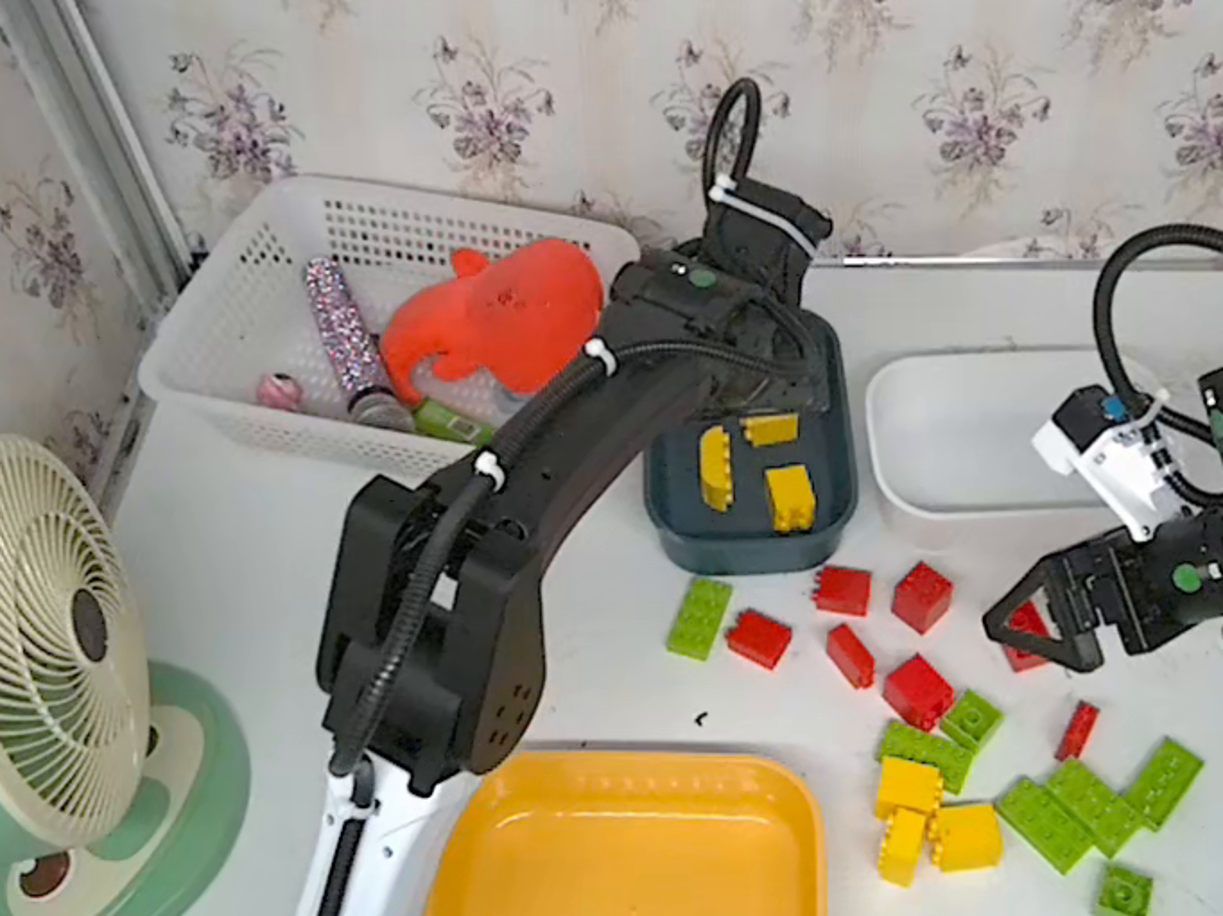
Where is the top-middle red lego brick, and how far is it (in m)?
(922, 596), 0.977 m
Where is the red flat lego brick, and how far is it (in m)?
(843, 649), 0.962 m
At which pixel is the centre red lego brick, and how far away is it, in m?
(917, 692), 0.938 m
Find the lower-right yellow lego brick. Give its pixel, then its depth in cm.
(962, 838), 87.0 cm
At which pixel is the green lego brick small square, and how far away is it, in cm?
(972, 719), 92.3 cm
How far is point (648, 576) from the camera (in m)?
1.020
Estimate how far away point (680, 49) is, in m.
1.147
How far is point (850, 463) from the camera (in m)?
1.027
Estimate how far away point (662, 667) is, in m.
0.983
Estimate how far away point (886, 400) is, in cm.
107.5
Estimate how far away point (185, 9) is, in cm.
110.4
